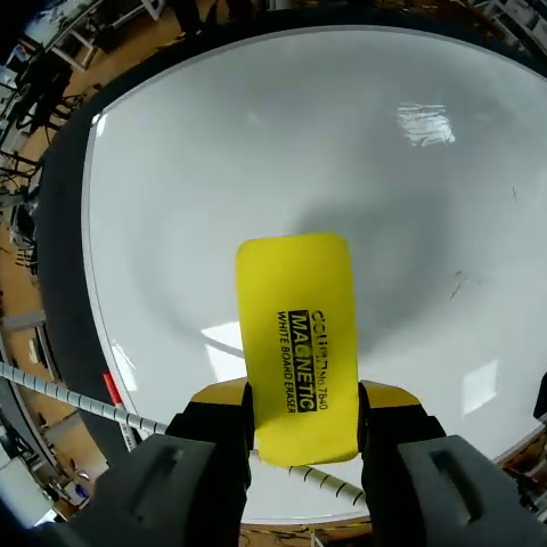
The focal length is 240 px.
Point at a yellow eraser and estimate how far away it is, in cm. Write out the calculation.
Location: (293, 278)
Edge pixels: (244, 354), (355, 345)
Size in the image = sqrt((355 - 244)^2 + (354 - 345)^2) = 111 px
Actual size ≈ 4.7 cm
Distance from the camera = focal length * actual size / size in the image = 240 * 4.7 / 111 = 10.2 cm
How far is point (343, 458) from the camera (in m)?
0.09
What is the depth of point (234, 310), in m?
0.17
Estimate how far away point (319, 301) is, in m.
0.10
